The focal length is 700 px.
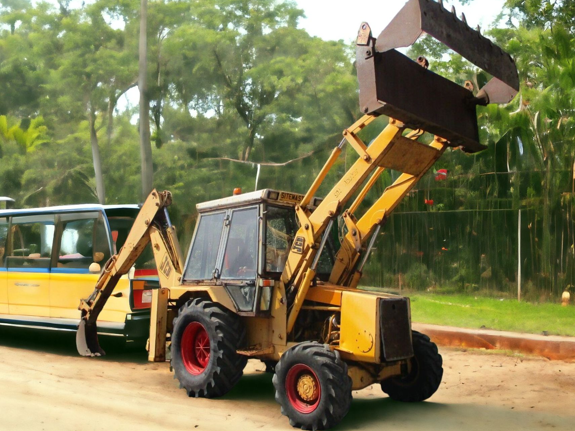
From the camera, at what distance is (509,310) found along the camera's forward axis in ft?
46.6

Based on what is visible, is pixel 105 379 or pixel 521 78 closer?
pixel 105 379

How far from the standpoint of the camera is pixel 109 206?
10440 millimetres

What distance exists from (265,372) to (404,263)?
9057mm

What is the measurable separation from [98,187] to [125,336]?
21.5 m

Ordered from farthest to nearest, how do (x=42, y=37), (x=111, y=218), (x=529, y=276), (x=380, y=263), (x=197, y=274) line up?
(x=42, y=37) → (x=380, y=263) → (x=529, y=276) → (x=111, y=218) → (x=197, y=274)

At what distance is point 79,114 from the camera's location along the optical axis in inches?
1286

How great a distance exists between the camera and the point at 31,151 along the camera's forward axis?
109 feet

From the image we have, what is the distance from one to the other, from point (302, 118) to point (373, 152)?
55.9ft

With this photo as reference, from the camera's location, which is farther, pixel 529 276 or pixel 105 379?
pixel 529 276

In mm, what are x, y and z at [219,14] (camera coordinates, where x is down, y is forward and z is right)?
(-7376, 25503, -2510)

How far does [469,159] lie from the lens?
17.6 metres

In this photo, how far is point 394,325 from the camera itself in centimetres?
666

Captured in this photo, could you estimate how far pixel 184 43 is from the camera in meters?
25.1

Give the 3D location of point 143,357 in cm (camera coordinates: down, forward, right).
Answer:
(218, 1070, -221)

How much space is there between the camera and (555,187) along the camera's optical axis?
1501 centimetres

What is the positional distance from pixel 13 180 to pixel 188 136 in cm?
1090

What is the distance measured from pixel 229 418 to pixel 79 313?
4.52 m

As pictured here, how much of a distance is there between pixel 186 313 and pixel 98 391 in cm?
127

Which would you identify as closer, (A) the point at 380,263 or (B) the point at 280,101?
(A) the point at 380,263

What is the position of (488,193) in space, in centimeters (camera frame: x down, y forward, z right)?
(-52, 1656, 478)

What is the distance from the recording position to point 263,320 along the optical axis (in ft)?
24.7

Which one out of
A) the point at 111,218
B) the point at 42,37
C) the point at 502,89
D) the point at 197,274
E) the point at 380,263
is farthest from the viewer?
the point at 42,37
